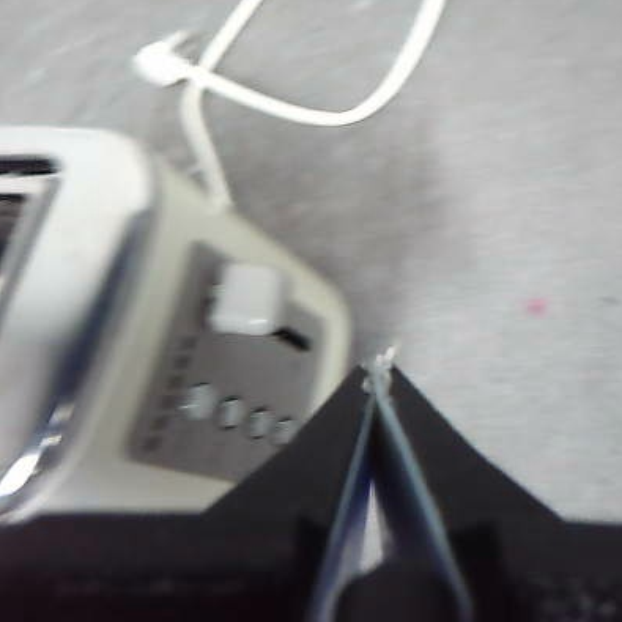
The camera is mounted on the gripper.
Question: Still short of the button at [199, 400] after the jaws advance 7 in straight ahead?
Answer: no

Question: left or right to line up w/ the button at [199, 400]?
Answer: left

